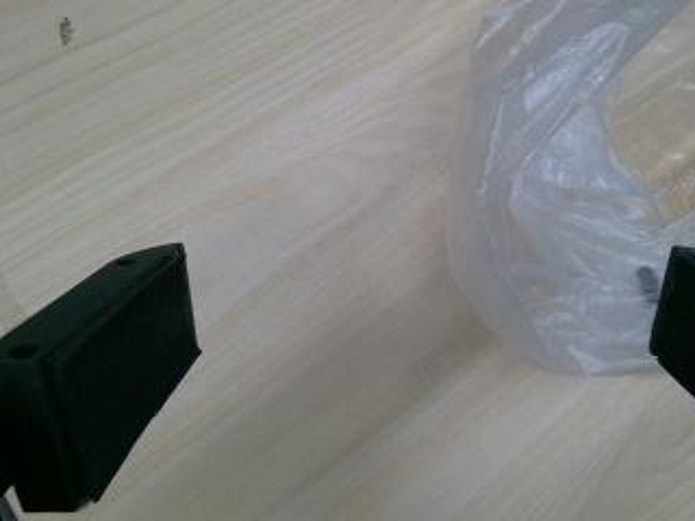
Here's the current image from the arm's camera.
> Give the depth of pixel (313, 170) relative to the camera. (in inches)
8.4 in
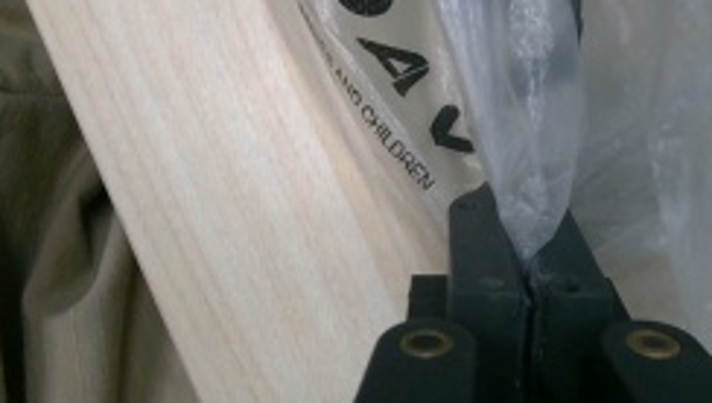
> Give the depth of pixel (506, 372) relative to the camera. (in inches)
3.0 in
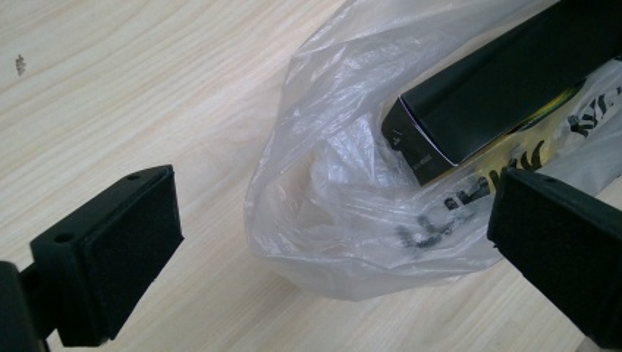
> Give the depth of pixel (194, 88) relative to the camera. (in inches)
8.7 in
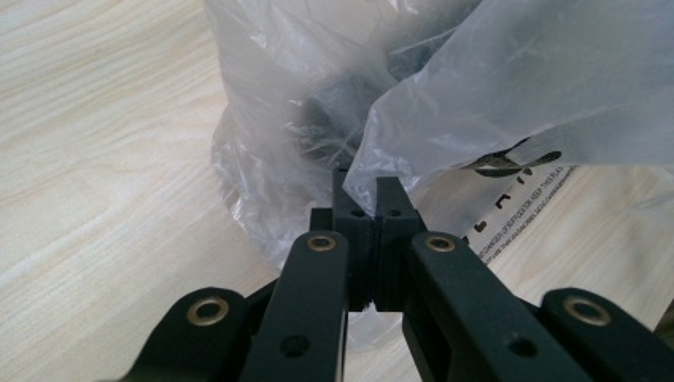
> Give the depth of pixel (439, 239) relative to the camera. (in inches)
3.1 in
